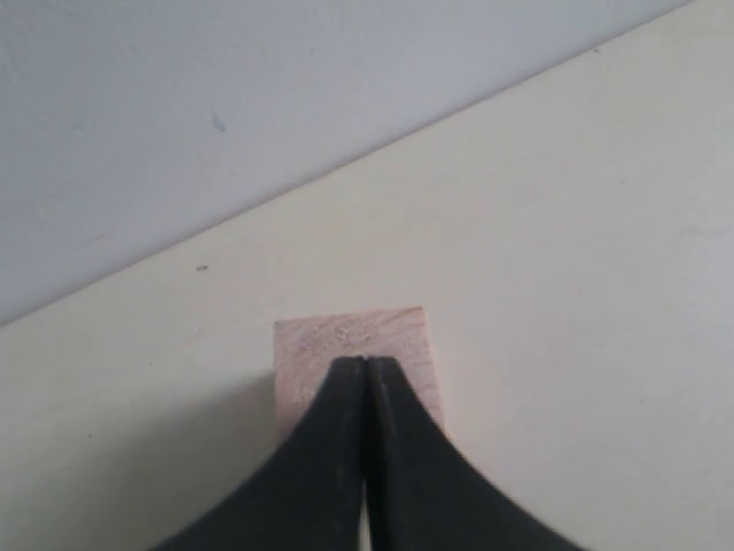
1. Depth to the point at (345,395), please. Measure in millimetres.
97 millimetres
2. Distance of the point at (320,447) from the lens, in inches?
3.2 inches
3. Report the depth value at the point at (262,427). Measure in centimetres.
16.7 centimetres
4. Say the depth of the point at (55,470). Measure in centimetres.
16.2 centimetres
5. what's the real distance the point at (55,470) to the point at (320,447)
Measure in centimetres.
12.0 centimetres
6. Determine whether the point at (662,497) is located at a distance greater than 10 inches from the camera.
No
